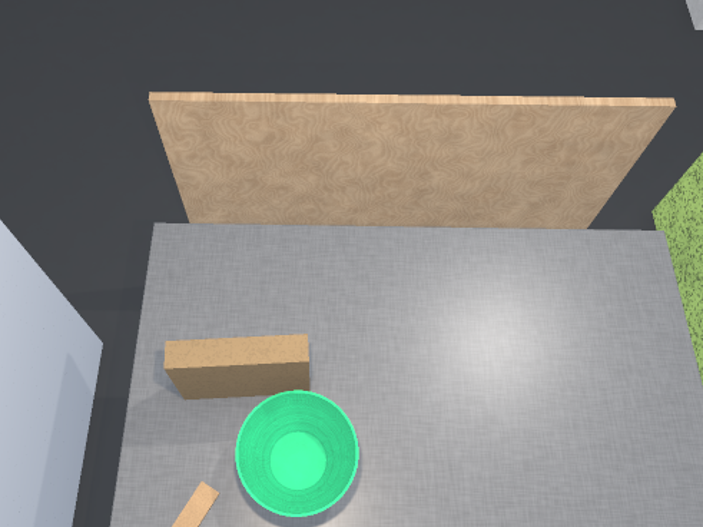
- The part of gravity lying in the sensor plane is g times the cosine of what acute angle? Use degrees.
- 64 degrees
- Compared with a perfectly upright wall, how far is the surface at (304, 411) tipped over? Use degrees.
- 31 degrees
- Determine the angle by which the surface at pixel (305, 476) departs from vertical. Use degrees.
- 90 degrees
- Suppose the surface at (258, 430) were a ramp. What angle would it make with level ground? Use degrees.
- 60 degrees
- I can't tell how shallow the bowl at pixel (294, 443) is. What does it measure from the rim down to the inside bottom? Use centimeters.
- 7.8 cm
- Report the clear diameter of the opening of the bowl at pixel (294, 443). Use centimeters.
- 17.9 cm
